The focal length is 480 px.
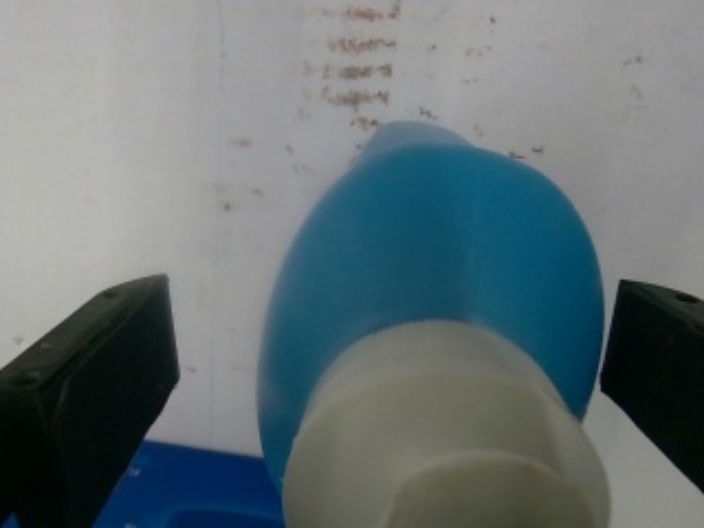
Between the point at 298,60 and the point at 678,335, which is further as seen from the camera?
the point at 298,60

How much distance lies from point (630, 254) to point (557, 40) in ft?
0.338

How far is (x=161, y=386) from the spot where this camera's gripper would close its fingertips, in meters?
0.052

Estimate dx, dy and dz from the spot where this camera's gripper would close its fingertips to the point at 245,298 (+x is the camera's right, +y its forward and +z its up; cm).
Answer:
(-6.1, 12.9, -1.0)

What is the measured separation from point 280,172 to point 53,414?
6.77 inches

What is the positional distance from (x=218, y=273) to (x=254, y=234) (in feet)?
0.096

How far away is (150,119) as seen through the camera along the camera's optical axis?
0.215m

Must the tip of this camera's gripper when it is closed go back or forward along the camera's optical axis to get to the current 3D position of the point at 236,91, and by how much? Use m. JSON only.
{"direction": "forward", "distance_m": 0.095}

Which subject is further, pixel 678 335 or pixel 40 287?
pixel 40 287

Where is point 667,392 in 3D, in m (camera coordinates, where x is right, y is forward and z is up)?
(0.054, 0.082, -0.022)

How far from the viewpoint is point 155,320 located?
85 millimetres

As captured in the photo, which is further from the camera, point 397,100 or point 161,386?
point 397,100

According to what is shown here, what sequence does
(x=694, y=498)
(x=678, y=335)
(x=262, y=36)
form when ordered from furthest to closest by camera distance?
(x=694, y=498)
(x=262, y=36)
(x=678, y=335)

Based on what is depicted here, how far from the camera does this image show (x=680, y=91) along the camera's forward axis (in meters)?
0.211

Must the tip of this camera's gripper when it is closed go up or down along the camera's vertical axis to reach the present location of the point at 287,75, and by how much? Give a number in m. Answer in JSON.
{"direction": "up", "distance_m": 0.089}

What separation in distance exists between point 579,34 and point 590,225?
83 millimetres

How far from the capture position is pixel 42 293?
0.818 ft

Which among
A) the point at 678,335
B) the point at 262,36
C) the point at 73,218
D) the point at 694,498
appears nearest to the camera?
the point at 678,335

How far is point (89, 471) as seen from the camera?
6.5 centimetres

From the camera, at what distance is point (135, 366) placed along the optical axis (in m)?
0.078

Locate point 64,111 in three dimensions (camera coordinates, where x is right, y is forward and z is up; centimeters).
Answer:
(-13.4, 21.8, 7.1)

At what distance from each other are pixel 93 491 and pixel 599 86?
9.10 inches

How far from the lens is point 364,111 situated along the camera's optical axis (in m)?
0.210

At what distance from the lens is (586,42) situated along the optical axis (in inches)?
8.09

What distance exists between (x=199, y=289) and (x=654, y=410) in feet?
0.676

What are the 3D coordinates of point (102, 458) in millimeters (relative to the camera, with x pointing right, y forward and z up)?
(-36, 68, -28)

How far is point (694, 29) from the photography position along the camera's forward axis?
205mm
